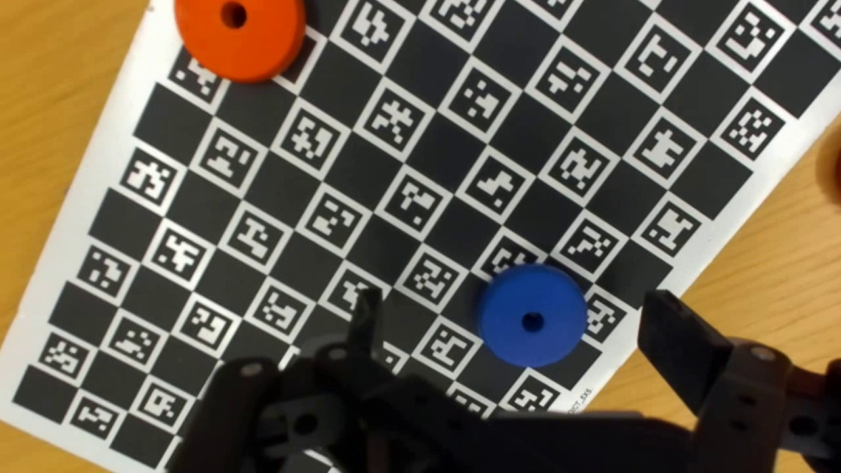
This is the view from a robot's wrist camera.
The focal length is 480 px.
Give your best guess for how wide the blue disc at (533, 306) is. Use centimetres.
3.7 centimetres

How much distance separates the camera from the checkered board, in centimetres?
15.8 centimetres

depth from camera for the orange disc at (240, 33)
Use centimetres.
14.0 centimetres

